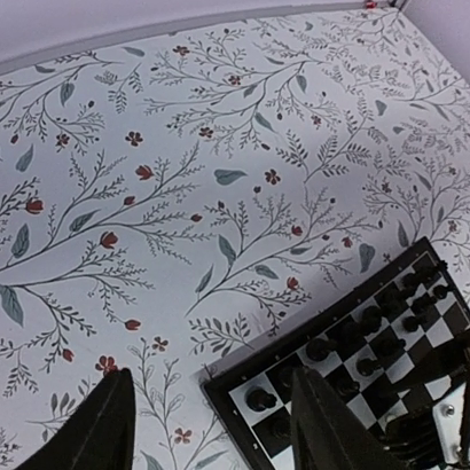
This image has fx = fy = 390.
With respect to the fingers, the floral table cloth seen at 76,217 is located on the left.
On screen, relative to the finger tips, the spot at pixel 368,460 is lower.
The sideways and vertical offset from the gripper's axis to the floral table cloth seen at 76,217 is 0.12 metres to the left and 0.07 metres down.
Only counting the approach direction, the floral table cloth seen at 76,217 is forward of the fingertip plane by 0.22 metres.
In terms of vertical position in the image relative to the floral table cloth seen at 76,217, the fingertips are further down.
